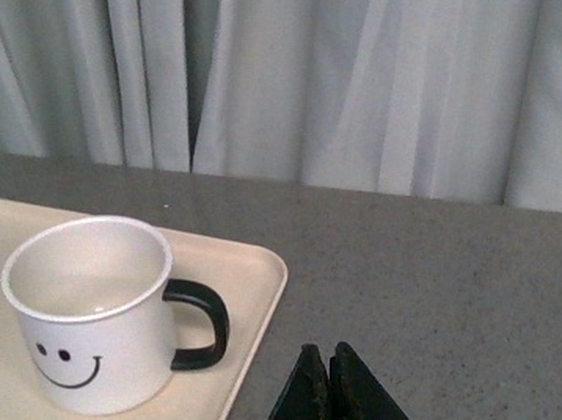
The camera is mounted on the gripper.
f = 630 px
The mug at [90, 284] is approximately 9.0 centimetres in width.
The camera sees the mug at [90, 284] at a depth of 39.3 centimetres.
